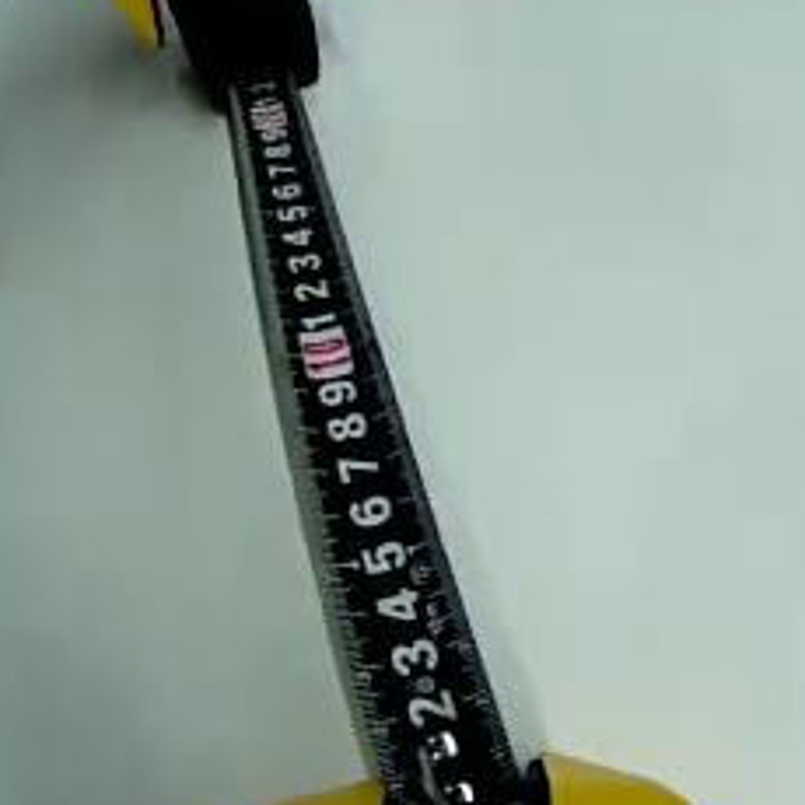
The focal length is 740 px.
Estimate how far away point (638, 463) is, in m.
0.155
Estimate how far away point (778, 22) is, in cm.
23.6
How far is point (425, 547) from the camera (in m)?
0.140
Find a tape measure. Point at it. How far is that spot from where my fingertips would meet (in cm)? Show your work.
Where the fingertips would meet: pixel (497, 766), depth ≈ 12.5 cm
Tape measure: pixel (428, 715), depth ≈ 12.2 cm
Ahead = object depth - fingertip depth = 12.2 - 12.5 = -0.3 cm
Right of the fingertips ≈ -1.2 cm
Down from the fingertips ≈ -1.2 cm
Straight-line distance = √(ahead² + right² + down²) = √((-0.3)² + (-1.2)² + (-1.2)²) = 1.7 cm
